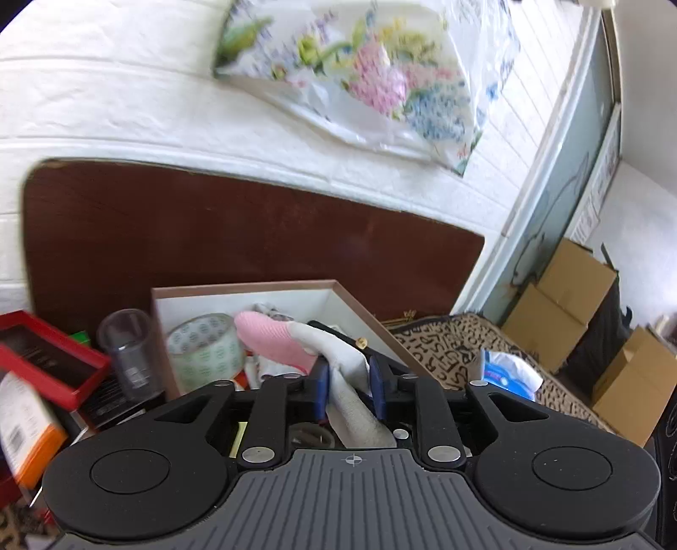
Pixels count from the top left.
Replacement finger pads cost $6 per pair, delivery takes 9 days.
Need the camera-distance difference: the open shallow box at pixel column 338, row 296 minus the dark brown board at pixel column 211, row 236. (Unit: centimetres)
14.1 centimetres behind.

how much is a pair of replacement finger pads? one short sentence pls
A pair of replacement finger pads costs $6.

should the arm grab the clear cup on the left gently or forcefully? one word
Gently

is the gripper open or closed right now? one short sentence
The gripper is closed on a soft white and pink item.

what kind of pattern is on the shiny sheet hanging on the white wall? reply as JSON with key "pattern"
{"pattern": "floral"}

